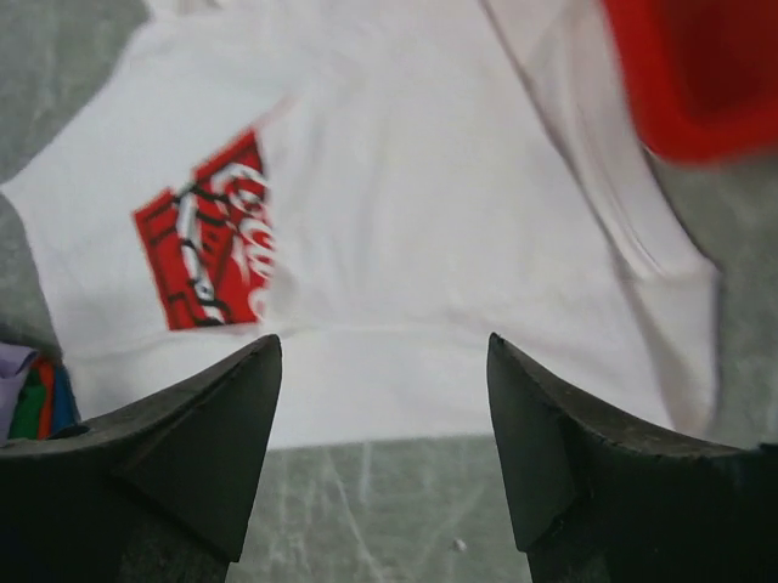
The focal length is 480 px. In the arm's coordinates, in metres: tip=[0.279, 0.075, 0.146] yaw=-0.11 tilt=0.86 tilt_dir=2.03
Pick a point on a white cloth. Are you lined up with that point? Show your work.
White cloth: pixel (393, 215)
Spot straight below the gripper: (526, 282)
Gap right in the picture: about -0.086 m
Gap up in the picture: about 0.037 m
Picture right, in the arm's axes = (cos(yaw), sin(yaw)) = (cos(-0.11), sin(-0.11)) = (0.994, -0.110)
Picture up, in the arm's axes = (-sin(yaw), cos(yaw)) = (0.110, 0.994)
Move = gap right * picture right + gap up * picture up = -0.086 * (0.994, -0.110) + 0.037 * (0.110, 0.994) = (-0.081, 0.046) m
Goal = tip + move = (0.279, 0.075) + (-0.081, 0.046) = (0.198, 0.121) m
Length of the move = sqrt((-0.081)^2 + 0.046^2) = 0.093 m
Lined up (within 0.02 m)? 0.093 >= 0.02, so no
